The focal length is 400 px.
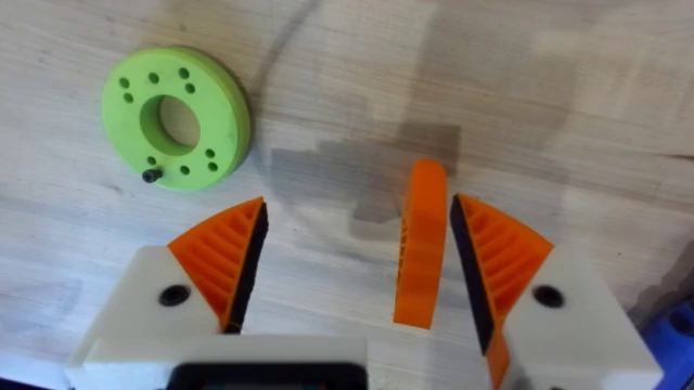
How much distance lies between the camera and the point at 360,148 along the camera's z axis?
25.3cm

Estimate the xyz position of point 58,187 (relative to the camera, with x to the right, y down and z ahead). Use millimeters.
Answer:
(-214, -1, 288)

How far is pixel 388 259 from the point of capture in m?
0.286

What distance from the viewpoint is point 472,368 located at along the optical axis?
0.321 meters

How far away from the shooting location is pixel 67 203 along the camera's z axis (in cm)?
29.3

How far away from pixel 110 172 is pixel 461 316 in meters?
0.276

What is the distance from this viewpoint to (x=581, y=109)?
23.1 centimetres

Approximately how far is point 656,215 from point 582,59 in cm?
11.6

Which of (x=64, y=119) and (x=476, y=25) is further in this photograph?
(x=64, y=119)

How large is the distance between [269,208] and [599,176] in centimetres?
21.5

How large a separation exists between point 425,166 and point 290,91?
0.094 m

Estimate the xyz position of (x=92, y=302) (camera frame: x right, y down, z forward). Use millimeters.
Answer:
(-217, 95, 332)

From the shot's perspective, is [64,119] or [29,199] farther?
[29,199]

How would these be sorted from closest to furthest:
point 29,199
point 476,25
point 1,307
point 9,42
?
point 476,25 → point 9,42 → point 29,199 → point 1,307

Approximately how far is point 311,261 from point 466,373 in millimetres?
160

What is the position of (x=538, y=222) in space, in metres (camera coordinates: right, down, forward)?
(0.124, 0.022, 0.263)

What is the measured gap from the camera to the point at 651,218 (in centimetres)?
25.4

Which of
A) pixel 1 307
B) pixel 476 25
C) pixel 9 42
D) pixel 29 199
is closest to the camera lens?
pixel 476 25

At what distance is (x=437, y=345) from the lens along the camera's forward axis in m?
0.314

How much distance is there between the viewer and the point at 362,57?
0.757ft

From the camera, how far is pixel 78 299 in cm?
33.2

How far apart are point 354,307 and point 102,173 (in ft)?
0.678
